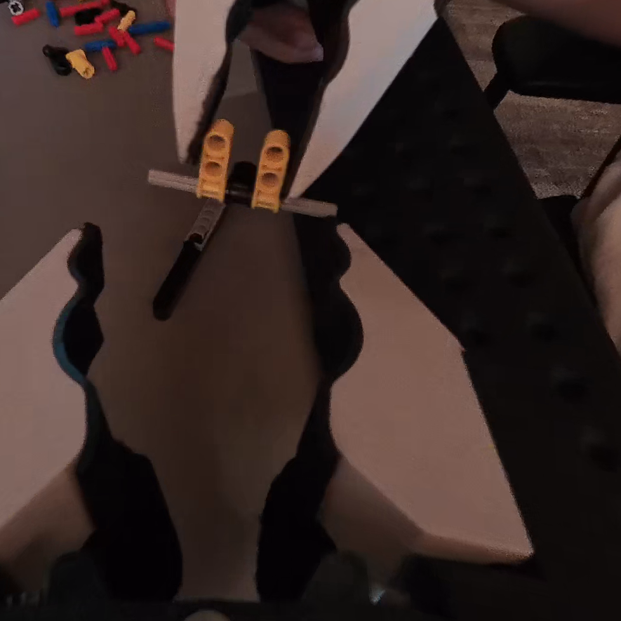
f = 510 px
Query: Taking the spot at (x=421, y=307) as the closer one, how much farther is the spot at (x=465, y=280) in inches? Roughly is fine. Don't use digits.
Result: Four inches
Query: Who's closer to the camera, the spot at (x=221, y=249) or the spot at (x=322, y=138)?
Result: The spot at (x=322, y=138)
Query: How much greater is the camera distance to the spot at (x=265, y=477) than to the spot at (x=547, y=442) in inches? Roughly is fine. Don't use digits.
Result: Four inches
Query: Based on this photo, what's the distance between the spot at (x=570, y=132) and the spot at (x=221, y=249) in inches? Roughly is fine. Don't use digits.
Result: Fifty-eight inches
